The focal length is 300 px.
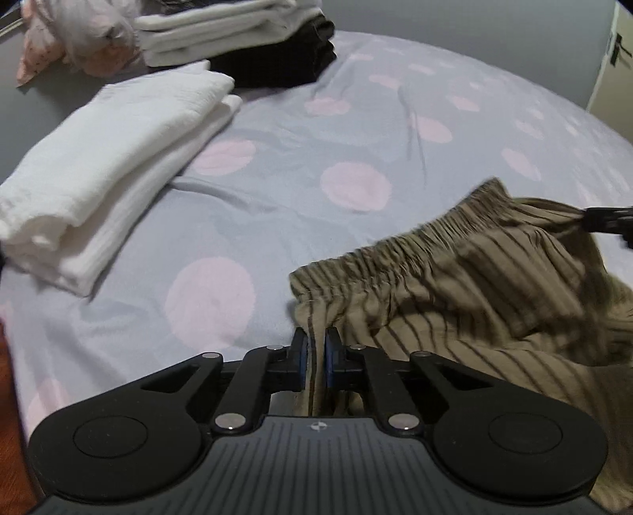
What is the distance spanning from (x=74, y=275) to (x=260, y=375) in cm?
21.3

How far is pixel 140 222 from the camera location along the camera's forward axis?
9.61 inches

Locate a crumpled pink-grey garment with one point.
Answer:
(79,40)

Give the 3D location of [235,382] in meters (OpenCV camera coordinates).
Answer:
(-0.024, 0.034, 0.077)

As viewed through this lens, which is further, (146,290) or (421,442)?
(146,290)

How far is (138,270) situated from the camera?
0.701 ft

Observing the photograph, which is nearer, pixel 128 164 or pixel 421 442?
pixel 421 442

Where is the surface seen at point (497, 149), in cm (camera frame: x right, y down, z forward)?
(26.1, -16.8, 35.0)

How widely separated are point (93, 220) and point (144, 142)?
87 mm

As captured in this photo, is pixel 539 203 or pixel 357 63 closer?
pixel 539 203

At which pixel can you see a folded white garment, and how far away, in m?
(115,159), 0.203 m

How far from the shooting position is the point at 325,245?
23.4 centimetres

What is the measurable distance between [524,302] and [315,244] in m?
0.16

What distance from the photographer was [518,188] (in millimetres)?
299

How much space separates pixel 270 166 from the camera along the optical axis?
11.53 inches

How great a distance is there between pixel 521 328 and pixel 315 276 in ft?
0.45

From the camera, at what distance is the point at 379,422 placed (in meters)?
0.06

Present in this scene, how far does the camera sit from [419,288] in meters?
0.17

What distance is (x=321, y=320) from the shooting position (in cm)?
16.1
